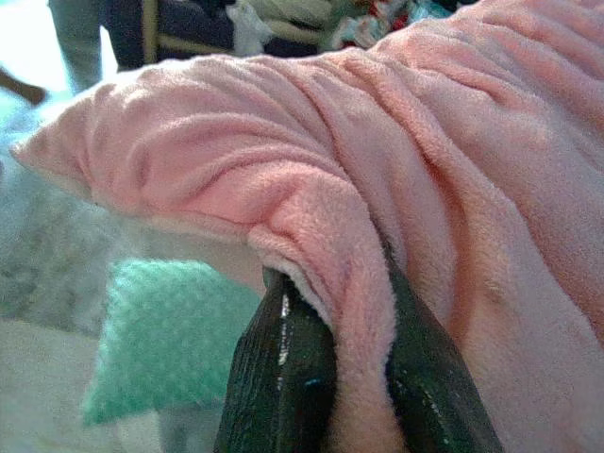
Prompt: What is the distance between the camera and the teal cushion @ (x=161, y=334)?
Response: 51.8 centimeters.

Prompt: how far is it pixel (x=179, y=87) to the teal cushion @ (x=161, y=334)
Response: 47.2 centimeters.

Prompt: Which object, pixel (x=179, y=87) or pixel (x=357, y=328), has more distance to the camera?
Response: Pixel (x=179, y=87).

